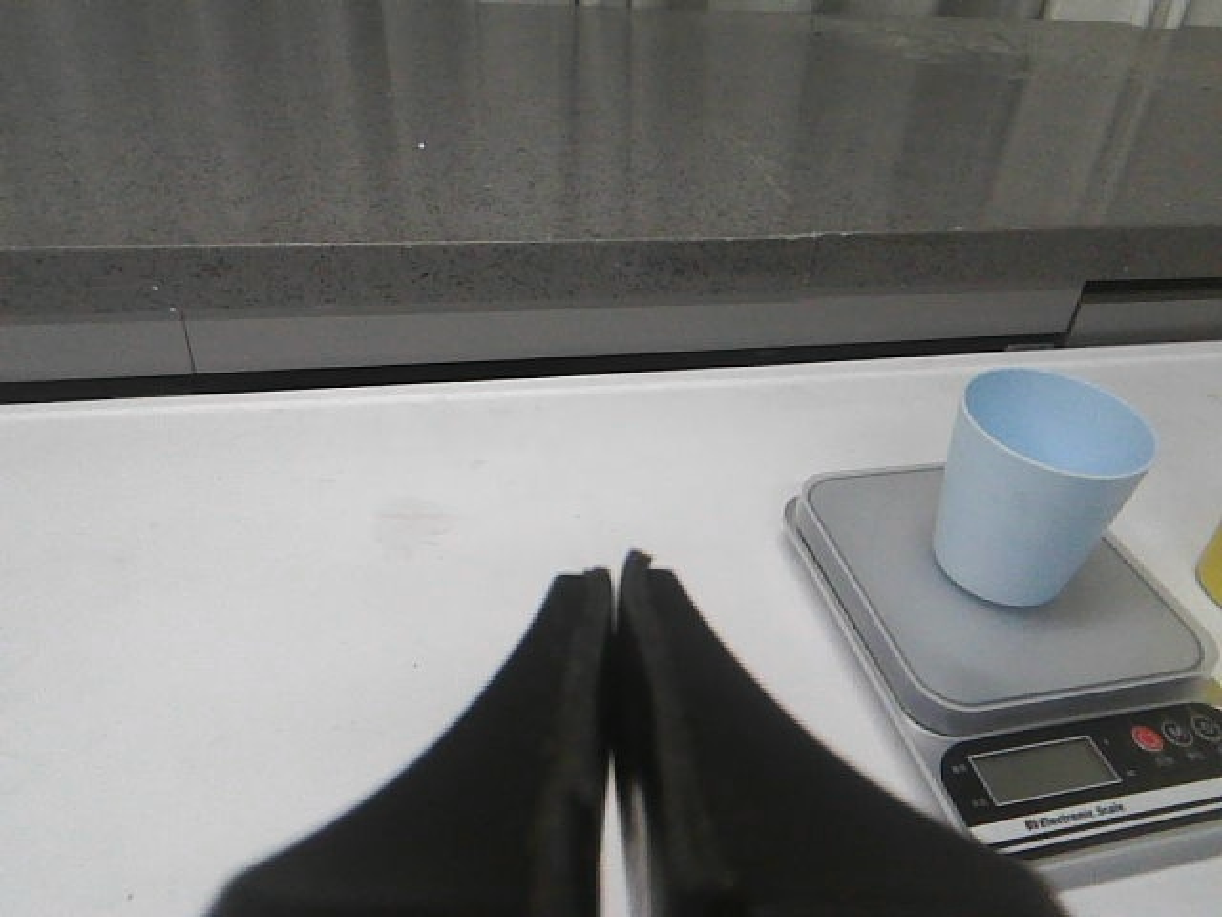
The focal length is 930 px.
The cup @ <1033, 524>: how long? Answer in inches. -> Roughly 3.9 inches at its longest.
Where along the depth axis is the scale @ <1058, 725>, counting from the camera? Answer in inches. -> About 14.9 inches from the camera.
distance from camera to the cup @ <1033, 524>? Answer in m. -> Depth: 0.373 meters.
